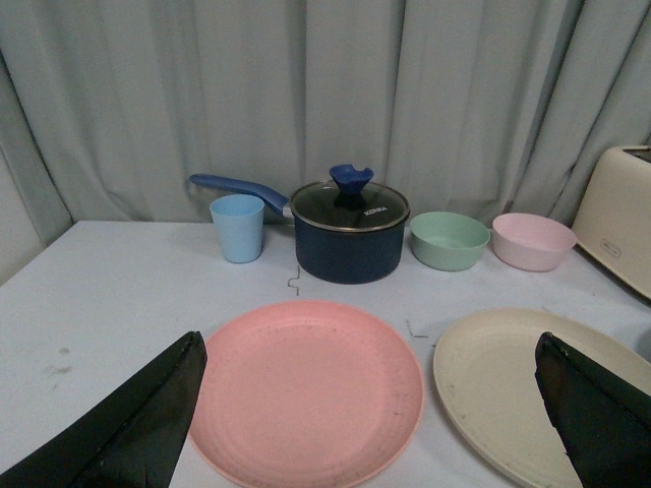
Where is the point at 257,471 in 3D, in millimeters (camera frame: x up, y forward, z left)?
(-180, 329, 55)

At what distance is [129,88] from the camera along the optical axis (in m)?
0.55

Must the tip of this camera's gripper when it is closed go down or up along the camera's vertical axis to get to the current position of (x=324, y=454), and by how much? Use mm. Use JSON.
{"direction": "down", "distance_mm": 153}

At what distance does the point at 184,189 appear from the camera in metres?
0.65

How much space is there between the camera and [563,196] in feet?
2.15

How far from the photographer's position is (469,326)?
46.9 cm

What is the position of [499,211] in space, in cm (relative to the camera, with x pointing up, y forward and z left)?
(6.3, 66.9, -28.9)

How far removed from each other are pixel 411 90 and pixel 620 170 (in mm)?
318

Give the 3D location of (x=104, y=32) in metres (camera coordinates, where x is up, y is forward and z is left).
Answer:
(0.282, 0.519, 0.285)

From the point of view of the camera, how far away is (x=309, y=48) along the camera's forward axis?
0.52m

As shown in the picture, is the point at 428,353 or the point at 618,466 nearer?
the point at 618,466

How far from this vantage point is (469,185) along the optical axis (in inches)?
25.63

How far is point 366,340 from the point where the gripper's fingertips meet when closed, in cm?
37.0

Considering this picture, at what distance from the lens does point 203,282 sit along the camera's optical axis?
1.848ft

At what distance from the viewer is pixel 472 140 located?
60.9 centimetres

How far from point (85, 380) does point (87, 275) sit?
8.14 inches

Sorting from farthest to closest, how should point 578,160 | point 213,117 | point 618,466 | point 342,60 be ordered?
point 578,160 > point 213,117 > point 342,60 > point 618,466

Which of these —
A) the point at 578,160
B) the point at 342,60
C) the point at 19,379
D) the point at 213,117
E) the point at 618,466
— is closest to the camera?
the point at 618,466

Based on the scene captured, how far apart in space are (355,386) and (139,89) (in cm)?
47.8

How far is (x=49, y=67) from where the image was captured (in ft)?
1.74

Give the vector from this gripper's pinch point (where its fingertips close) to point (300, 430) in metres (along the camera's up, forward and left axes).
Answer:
(-0.141, 0.262, 0.031)

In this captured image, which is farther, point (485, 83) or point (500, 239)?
point (500, 239)

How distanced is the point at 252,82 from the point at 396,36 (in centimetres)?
19.9

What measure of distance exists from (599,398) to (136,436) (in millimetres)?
87

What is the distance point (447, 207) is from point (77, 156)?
0.58 m

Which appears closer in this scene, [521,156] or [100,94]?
[100,94]

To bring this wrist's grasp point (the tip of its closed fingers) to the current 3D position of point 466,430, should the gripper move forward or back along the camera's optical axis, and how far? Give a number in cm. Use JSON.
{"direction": "forward", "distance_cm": 23.8}
